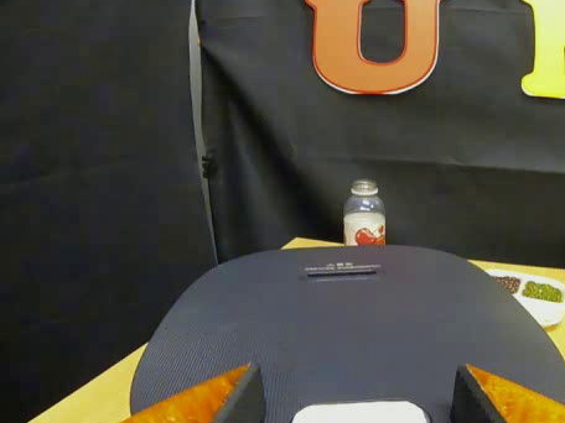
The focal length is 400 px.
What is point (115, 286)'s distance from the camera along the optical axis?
849 mm

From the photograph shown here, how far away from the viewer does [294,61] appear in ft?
2.633

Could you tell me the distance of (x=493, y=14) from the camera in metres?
0.586

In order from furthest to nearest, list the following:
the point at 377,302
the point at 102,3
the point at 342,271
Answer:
the point at 102,3 > the point at 342,271 > the point at 377,302

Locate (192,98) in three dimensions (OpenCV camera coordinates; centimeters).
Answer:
(-23.3, -31.2, 93.0)

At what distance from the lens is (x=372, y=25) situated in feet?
2.313

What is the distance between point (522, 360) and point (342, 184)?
0.697 meters

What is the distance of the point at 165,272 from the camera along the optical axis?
36.78 inches

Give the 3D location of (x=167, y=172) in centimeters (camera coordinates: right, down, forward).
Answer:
(-27.1, -10.1, 89.6)

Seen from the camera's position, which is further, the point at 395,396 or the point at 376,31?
the point at 376,31

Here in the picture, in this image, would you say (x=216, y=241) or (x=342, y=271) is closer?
(x=342, y=271)

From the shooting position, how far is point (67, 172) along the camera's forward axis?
73.7 cm

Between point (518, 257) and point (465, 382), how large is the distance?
70.0 cm

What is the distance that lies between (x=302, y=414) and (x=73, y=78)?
819 millimetres

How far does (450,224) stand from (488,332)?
0.617 metres

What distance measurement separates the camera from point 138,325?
89.8cm

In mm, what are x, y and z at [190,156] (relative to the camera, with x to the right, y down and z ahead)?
(-226, -147, 928)

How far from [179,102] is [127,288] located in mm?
500

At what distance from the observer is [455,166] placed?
705 millimetres

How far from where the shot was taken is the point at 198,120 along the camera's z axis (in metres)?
0.940

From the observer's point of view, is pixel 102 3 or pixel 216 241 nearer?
pixel 102 3

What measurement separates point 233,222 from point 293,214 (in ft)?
0.537

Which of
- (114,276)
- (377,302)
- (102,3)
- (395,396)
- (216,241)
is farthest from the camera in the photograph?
(216,241)
